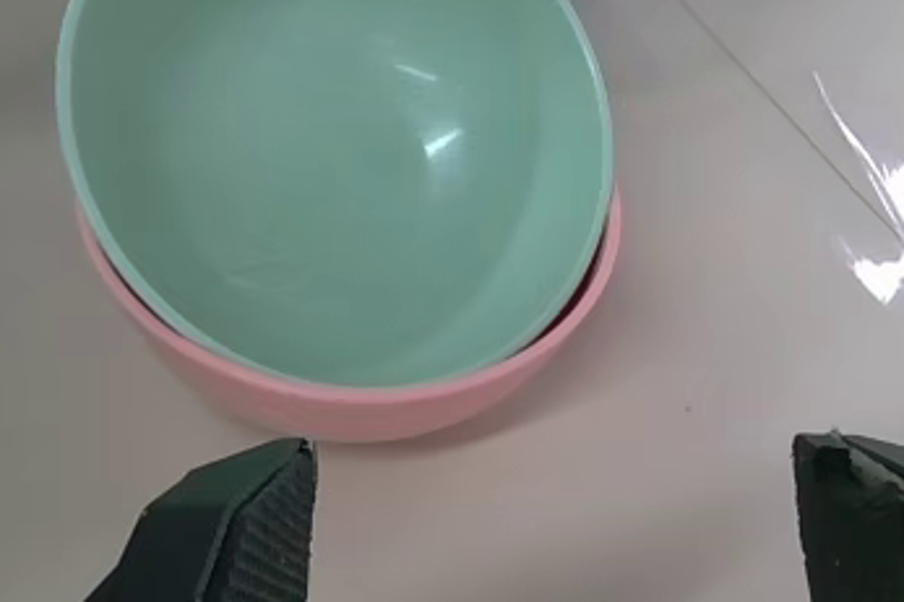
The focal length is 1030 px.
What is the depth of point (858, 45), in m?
0.41
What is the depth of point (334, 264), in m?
0.28
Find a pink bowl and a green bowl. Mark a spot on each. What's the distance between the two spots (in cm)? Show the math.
Pink bowl: pixel (347, 415), depth ≈ 23.0 cm
Green bowl: pixel (334, 110), depth ≈ 27.9 cm
Gap in the image plane ≈ 8.0 cm
Depth gap = 27.9 - 23.0 = 4.9 cm
Straight-line distance = √(gap in the image plane² + depth gap²) = √(8.0² + 4.9²) = 9.4 cm
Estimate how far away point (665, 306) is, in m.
0.32
